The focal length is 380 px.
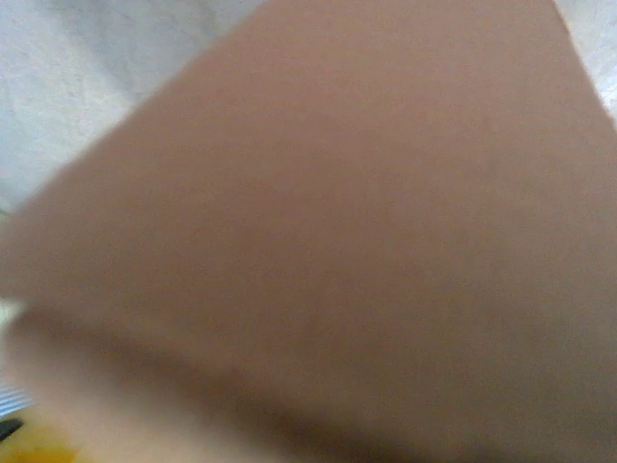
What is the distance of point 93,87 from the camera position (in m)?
0.137

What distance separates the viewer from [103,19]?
0.117 meters

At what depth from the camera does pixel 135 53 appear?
0.401 ft

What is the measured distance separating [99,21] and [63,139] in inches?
2.56

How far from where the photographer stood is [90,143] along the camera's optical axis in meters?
0.159

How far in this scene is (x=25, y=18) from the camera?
0.412ft

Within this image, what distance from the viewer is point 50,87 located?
0.472 feet

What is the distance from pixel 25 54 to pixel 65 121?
26mm

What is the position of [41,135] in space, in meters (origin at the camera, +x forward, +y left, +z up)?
(0.165, 0.115, 0.043)

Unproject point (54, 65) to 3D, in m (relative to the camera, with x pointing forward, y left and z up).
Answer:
(0.136, 0.090, 0.061)

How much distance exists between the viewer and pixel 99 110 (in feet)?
0.473

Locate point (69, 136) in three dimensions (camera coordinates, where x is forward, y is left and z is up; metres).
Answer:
(0.160, 0.100, 0.041)

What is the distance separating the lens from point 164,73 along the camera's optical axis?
12.5cm

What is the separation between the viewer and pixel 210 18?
10.7 centimetres
